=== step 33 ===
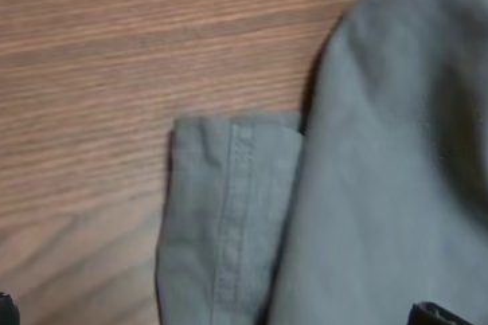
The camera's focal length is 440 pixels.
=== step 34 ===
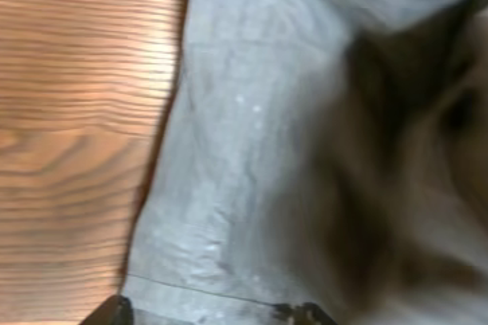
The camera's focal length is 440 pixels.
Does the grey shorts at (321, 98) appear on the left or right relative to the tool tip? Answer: right
